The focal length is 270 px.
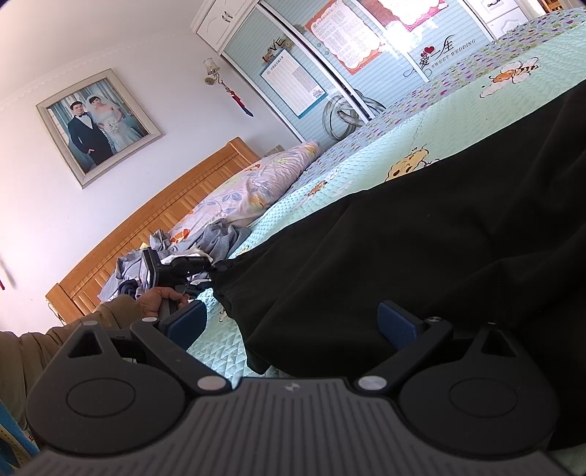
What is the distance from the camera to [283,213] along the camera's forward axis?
2.777 feet

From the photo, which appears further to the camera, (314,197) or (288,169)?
(288,169)

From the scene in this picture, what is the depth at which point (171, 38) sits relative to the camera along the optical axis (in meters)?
2.081

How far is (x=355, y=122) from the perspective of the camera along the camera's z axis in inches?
91.30

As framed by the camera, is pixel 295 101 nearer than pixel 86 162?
No

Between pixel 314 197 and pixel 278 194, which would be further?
pixel 278 194

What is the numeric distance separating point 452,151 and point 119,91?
93.53 inches

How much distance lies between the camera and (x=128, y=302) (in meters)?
0.405

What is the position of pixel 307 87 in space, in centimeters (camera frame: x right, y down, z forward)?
(13.2, -141.9, 230.6)

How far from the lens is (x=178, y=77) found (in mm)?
2055

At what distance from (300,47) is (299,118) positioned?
2.426 feet

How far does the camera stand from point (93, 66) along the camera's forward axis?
4.952 ft

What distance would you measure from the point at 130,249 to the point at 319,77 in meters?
2.081

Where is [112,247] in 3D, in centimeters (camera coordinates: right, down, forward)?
(-103.3, 5.3, 131.8)

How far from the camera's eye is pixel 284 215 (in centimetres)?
80.0

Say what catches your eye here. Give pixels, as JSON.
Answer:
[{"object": "wooden headboard", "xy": [165, 227]}]

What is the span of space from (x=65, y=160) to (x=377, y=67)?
2.489m

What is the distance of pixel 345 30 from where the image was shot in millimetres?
1781
